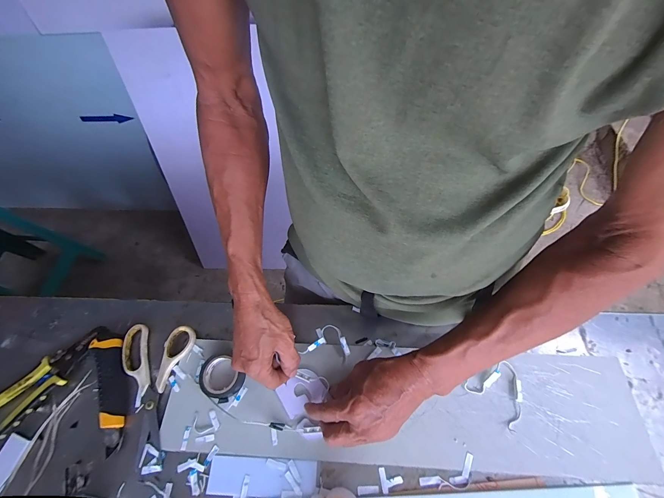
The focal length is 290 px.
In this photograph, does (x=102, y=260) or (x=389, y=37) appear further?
(x=102, y=260)

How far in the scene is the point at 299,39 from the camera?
0.618 feet

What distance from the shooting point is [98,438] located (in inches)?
15.33

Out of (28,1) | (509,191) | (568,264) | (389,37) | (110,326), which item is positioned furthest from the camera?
(28,1)

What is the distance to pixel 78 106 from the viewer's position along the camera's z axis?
43.94 inches

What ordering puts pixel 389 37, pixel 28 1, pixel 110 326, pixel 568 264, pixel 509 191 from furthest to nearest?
pixel 28 1
pixel 110 326
pixel 568 264
pixel 509 191
pixel 389 37

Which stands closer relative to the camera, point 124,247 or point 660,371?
point 660,371

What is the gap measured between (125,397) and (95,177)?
1369mm

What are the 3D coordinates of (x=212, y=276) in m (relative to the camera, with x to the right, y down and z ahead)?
(-0.545, 0.126, 1.331)

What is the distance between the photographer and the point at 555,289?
0.272 meters

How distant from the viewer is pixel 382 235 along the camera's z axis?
0.815 feet

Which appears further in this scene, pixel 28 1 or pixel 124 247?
pixel 124 247

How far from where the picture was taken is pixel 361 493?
346 mm

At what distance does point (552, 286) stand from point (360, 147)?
22.2 cm

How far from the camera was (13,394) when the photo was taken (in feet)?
1.351

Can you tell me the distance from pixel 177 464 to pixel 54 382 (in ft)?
0.712

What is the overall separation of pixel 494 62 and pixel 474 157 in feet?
0.283

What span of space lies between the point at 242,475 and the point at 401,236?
0.353 m

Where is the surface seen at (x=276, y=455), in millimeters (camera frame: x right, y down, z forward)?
(-70, 258, 367)

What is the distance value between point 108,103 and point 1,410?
3.865ft

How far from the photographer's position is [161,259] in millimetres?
1397

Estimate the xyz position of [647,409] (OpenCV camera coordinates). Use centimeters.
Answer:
(39.4, 20.0, 36.6)

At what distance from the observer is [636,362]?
39.4 cm
